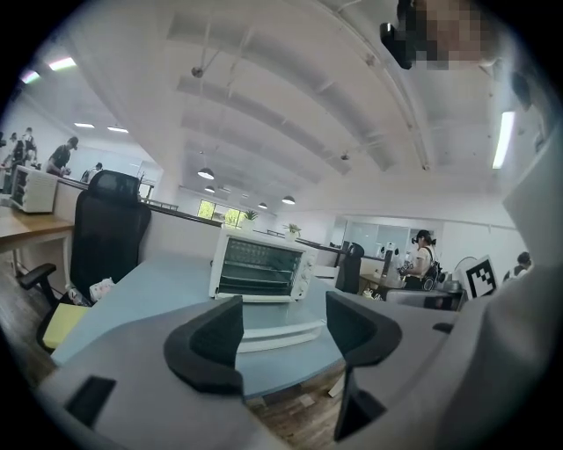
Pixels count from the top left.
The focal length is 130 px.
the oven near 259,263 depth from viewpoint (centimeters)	73
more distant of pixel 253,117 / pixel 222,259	pixel 253,117
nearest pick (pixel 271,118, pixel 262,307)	pixel 262,307
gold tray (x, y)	Gold tray not found
